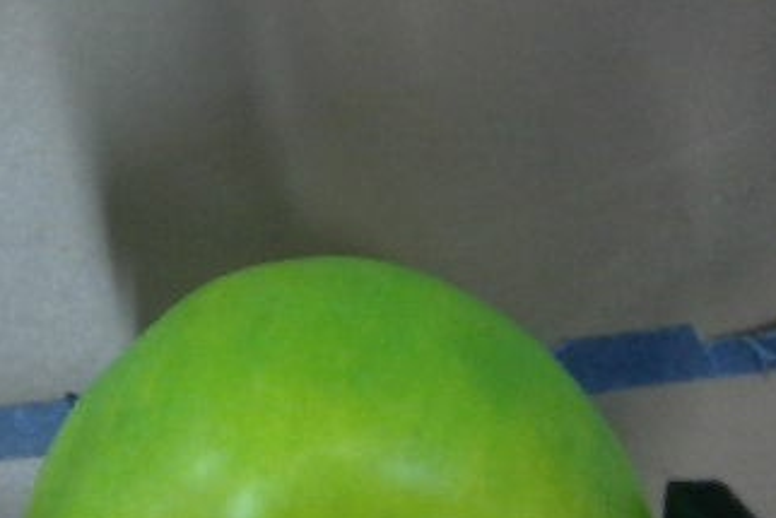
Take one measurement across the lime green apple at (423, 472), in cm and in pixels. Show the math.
Real size ≈ 7.8 cm
Endpoints: (42, 472), (632, 472)
Apparent size = 632 - 42 = 590 px
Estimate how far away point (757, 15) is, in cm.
16.3
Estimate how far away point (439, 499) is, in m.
0.132
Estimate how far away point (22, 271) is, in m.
0.181
